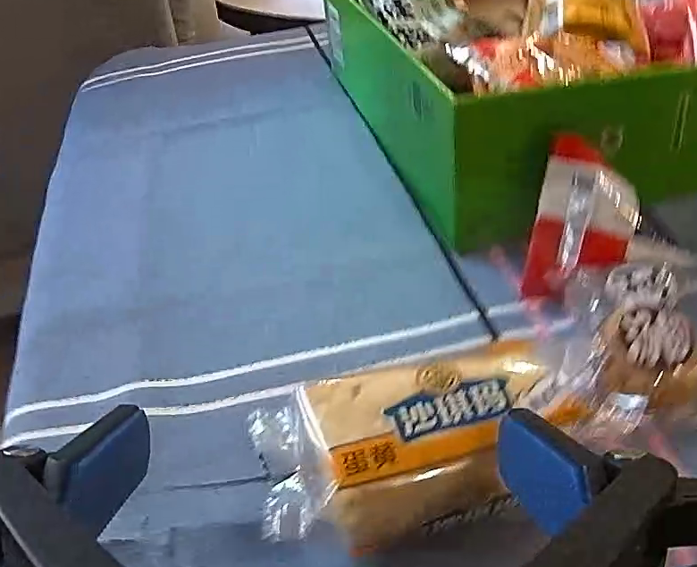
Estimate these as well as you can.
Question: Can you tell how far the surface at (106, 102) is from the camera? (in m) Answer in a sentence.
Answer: In camera coordinates, the surface at (106, 102) has a depth of 0.42 m.

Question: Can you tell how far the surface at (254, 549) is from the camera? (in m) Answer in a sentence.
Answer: In camera coordinates, the surface at (254, 549) has a depth of 0.18 m.

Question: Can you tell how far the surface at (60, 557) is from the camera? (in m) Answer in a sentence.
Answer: In camera coordinates, the surface at (60, 557) has a depth of 0.07 m.

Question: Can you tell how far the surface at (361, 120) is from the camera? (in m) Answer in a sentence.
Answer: In camera coordinates, the surface at (361, 120) has a depth of 0.37 m.

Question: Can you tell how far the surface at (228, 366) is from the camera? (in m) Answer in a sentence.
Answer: In camera coordinates, the surface at (228, 366) has a depth of 0.24 m.

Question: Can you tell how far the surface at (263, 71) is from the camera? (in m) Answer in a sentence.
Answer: In camera coordinates, the surface at (263, 71) has a depth of 0.43 m.

